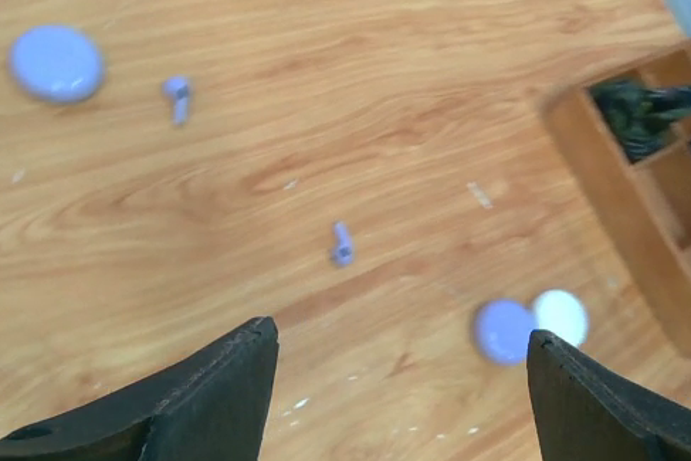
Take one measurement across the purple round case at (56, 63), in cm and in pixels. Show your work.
Physical size ≈ 4.8 cm
Edges: (56, 26), (56, 102)
Apparent size = 102 - 26 = 76 px
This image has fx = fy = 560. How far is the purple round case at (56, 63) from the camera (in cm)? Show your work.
Depth = focal length · physical size / apparent size = 560 · 4.8 / 76 = 35.4 cm
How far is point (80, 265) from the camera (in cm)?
32.8
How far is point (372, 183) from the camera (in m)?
0.422
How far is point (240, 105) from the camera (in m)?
0.398
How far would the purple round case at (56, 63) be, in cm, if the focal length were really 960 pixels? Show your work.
Depth = focal length · physical size / apparent size = 960 · 4.8 / 76 = 60.6 cm
